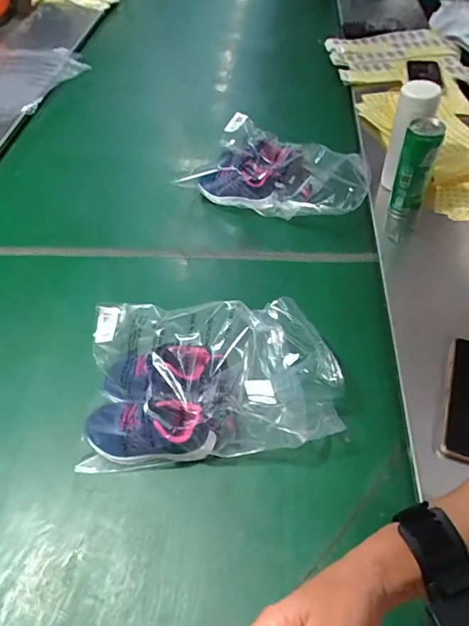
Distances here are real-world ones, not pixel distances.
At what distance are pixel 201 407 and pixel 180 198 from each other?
47.4 centimetres

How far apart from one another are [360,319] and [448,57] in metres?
0.85

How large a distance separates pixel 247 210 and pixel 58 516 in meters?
0.57

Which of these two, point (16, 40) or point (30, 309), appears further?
point (16, 40)

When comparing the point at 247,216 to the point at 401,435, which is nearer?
the point at 401,435

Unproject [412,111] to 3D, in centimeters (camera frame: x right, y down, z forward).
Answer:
(27.7, -31.3, 72.1)

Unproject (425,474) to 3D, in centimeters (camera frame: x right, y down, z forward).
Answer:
(22.1, 18.7, 53.6)

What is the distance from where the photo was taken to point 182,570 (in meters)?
0.48

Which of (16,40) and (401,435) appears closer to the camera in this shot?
(401,435)

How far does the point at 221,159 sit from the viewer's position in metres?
0.88

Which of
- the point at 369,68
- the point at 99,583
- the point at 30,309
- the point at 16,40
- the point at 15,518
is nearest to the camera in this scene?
the point at 99,583

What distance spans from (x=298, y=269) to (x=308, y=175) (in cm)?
20.5

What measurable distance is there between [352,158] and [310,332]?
440 millimetres

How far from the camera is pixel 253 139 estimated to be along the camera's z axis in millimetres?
874

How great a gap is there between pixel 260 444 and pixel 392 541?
216 mm

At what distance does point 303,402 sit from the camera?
21.89 inches

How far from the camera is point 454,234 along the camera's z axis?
2.475ft

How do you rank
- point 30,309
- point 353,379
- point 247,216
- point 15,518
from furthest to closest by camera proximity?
point 247,216, point 30,309, point 353,379, point 15,518

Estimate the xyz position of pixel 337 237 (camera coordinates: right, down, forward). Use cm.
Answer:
(17.4, -12.7, 78.0)

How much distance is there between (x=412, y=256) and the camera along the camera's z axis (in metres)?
0.75

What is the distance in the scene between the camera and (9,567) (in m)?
0.49

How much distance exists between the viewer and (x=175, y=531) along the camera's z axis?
20.02 inches

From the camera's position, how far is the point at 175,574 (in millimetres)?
478
